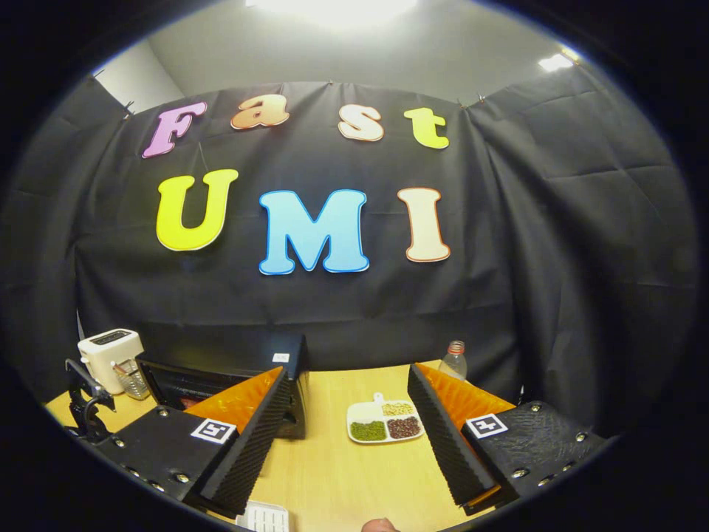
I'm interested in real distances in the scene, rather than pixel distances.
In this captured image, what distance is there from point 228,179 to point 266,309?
1.661ft

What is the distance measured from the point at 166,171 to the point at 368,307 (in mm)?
939

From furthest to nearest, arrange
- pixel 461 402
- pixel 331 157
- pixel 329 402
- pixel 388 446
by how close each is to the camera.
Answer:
1. pixel 331 157
2. pixel 329 402
3. pixel 388 446
4. pixel 461 402

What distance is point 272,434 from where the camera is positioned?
85 mm

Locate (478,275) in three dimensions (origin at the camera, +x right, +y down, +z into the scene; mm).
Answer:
(444, 38, 766)

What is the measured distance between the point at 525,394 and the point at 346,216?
0.983 m

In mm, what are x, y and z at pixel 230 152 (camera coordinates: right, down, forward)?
(-437, -467, 678)

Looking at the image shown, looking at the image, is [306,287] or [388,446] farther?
[306,287]

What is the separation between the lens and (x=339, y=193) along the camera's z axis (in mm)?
730

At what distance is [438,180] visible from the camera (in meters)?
0.799

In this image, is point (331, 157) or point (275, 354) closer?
point (275, 354)

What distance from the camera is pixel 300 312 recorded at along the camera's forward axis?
2.228ft

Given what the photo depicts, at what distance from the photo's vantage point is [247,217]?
67.7cm

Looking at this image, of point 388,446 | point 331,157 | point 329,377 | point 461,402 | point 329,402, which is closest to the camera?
point 461,402

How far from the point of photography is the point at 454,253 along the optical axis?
76.8 centimetres

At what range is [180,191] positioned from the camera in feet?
2.078

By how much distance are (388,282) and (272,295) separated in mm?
352

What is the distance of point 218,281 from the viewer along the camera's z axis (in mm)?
650

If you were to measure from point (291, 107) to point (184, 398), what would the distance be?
1.128 meters

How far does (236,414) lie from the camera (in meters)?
0.078

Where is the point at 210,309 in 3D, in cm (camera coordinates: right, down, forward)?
(-45.3, 15.6, 63.9)

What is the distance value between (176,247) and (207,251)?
4.96 inches

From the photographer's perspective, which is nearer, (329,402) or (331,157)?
(329,402)
